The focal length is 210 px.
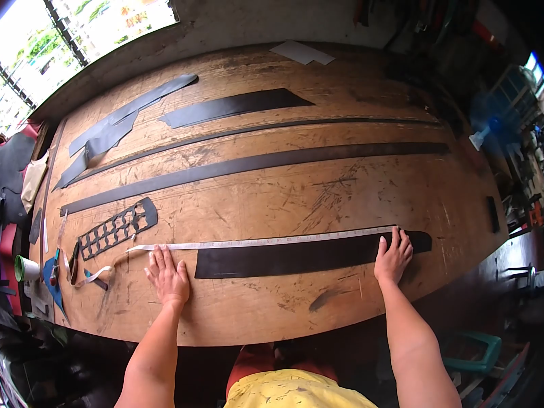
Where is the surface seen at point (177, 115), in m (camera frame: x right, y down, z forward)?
(-0.340, -0.330, 0.662)

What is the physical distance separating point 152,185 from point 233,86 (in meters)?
0.472

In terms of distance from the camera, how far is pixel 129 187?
0.571 m

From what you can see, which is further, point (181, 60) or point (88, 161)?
point (181, 60)

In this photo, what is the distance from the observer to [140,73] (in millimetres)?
761

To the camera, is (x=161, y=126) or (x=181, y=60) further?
(x=181, y=60)

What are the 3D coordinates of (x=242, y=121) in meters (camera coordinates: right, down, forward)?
(-0.092, -0.274, 0.646)

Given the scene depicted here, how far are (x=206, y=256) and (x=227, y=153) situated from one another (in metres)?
0.309

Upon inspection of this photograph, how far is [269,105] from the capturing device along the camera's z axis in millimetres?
671

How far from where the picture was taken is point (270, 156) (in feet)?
2.009

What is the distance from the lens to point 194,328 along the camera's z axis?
0.454m

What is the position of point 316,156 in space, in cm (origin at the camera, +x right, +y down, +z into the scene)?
(13.5, -14.2, 61.1)

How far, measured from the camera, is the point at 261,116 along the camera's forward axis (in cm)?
65.5

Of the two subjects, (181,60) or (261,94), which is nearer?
(261,94)

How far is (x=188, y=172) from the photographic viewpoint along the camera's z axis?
0.588 m

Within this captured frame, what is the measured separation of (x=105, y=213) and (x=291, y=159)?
639 millimetres

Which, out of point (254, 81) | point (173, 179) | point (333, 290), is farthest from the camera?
point (254, 81)

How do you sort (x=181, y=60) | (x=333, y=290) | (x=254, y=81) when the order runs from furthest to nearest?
(x=181, y=60)
(x=254, y=81)
(x=333, y=290)

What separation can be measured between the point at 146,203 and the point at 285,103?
56.6 cm

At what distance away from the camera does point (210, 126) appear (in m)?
0.643

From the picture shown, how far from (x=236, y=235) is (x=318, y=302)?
27.5cm

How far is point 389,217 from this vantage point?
0.545 meters

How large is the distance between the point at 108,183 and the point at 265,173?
0.568 meters
